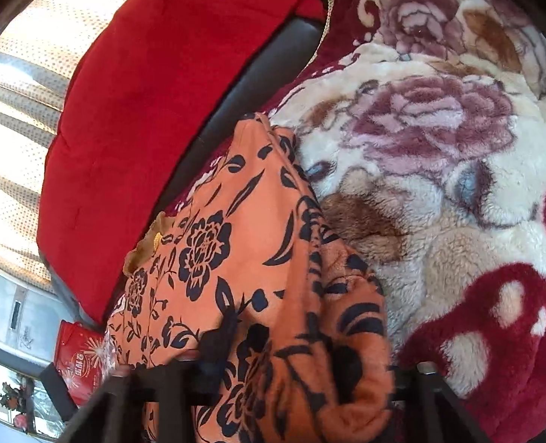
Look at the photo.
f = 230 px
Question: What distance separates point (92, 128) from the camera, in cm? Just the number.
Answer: 40.5

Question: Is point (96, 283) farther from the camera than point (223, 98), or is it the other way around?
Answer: point (96, 283)

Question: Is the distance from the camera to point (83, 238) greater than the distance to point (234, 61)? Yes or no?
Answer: yes

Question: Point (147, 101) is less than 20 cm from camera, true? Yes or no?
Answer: no

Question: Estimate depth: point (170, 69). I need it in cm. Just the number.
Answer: 36.1

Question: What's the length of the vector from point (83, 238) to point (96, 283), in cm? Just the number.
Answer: 16.2

